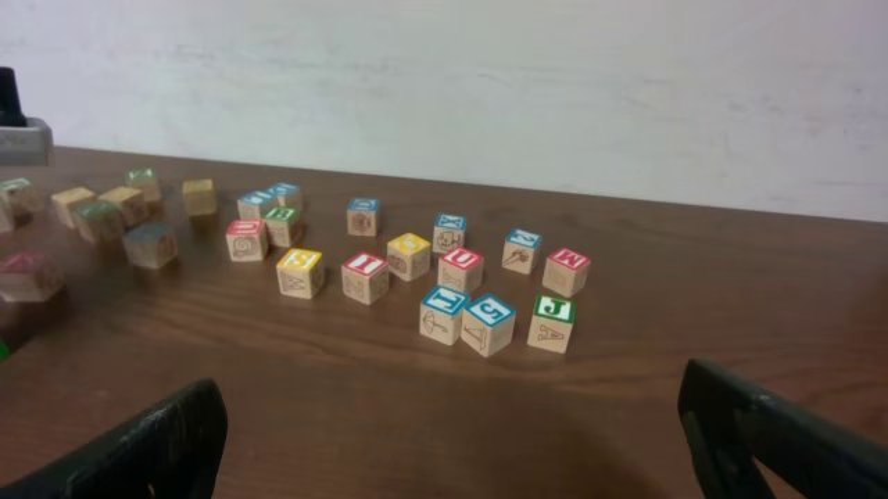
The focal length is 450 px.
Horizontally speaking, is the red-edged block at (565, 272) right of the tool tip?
Yes
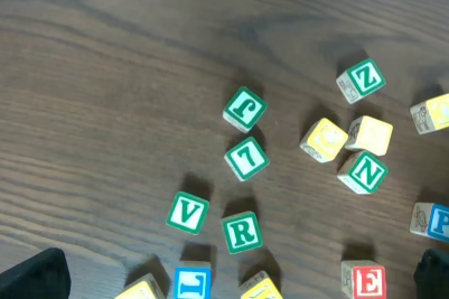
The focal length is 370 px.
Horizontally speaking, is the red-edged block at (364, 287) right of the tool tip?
Yes
